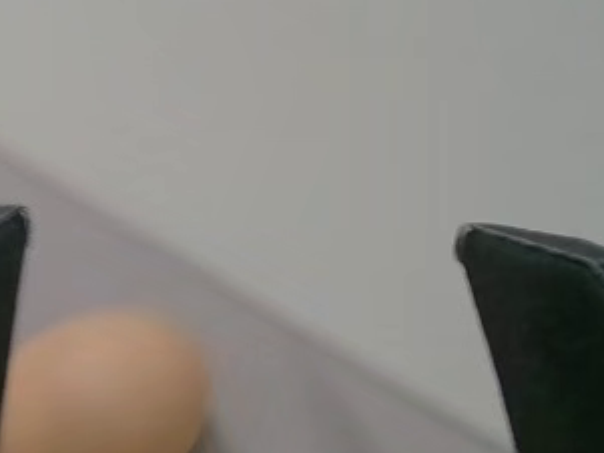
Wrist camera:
If I'm looking through this camera, how far away is point (582,273) (meters)?
0.080
Is point (143,389) farther from the camera than point (484,263), or is it the other way around?
point (143,389)
How far does point (582,273) sit from point (576,393) (meters)?
0.012
